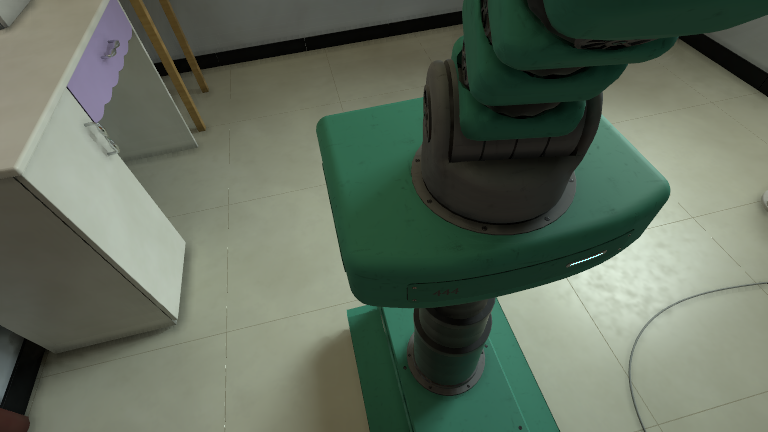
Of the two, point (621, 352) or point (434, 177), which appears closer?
point (434, 177)

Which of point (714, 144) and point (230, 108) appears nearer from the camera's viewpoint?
point (714, 144)

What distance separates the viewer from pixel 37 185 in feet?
2.758

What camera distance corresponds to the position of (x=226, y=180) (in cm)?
180.2

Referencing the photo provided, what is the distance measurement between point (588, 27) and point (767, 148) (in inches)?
89.18

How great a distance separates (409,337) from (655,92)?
1.923 metres

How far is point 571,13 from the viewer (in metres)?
0.152

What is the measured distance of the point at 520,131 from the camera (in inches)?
13.30

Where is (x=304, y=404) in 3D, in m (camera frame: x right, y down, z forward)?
(-0.237, 0.563, 1.174)

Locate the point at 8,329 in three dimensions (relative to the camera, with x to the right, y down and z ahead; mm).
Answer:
(-1166, 352, 1221)

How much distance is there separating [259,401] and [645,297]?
4.255 feet

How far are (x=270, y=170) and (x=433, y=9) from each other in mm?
1551

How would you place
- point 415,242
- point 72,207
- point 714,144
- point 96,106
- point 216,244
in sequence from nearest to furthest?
point 415,242 < point 72,207 < point 96,106 < point 216,244 < point 714,144

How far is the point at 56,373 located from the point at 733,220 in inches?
96.85

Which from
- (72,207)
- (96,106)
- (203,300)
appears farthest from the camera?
(203,300)

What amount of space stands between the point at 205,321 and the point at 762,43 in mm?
2826

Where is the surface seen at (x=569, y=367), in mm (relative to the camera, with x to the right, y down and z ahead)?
(565, 461, 1198)

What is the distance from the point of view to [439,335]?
2.483 ft

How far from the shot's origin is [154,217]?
1.335 metres

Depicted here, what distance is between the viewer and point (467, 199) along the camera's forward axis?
39.2 centimetres

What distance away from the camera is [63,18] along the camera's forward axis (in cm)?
121.9

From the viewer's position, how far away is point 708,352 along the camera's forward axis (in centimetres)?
120.2

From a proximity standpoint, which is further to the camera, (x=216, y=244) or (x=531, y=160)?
(x=216, y=244)
